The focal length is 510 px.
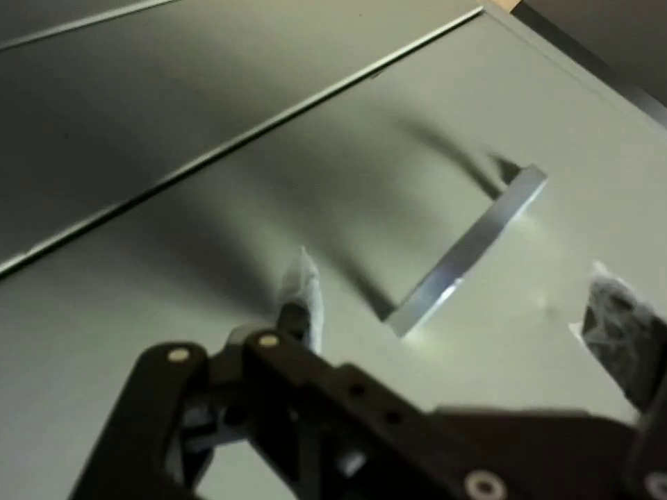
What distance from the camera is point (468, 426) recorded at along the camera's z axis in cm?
8.9

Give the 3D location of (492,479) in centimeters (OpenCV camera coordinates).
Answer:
(2.2, 3.1, 6.9)

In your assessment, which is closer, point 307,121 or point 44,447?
point 44,447

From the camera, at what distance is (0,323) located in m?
0.149

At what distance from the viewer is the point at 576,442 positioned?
0.287 ft

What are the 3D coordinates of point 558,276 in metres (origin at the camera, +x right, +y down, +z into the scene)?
(0.098, 0.011, 0.220)

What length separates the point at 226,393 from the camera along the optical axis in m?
0.111

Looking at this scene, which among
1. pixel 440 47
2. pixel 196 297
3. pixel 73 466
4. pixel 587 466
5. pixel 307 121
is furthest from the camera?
pixel 440 47

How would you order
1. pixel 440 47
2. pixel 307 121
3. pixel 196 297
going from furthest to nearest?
pixel 440 47 → pixel 307 121 → pixel 196 297

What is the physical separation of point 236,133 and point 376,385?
0.495ft

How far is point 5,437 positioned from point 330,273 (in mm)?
108

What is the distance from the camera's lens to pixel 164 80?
21.9 cm

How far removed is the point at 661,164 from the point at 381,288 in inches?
8.01

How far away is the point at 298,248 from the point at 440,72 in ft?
0.488

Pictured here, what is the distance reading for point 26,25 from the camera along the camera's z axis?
0.213 metres

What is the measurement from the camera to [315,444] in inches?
3.77

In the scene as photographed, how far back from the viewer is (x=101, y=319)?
6.22 inches

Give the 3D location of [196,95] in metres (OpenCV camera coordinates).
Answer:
(-0.058, -0.066, 0.220)

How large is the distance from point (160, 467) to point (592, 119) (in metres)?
0.299

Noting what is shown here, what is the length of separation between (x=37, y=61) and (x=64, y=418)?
0.469ft

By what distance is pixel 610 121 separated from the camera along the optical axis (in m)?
0.297

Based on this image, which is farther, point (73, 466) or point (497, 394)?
point (497, 394)

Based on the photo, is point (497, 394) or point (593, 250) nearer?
point (497, 394)
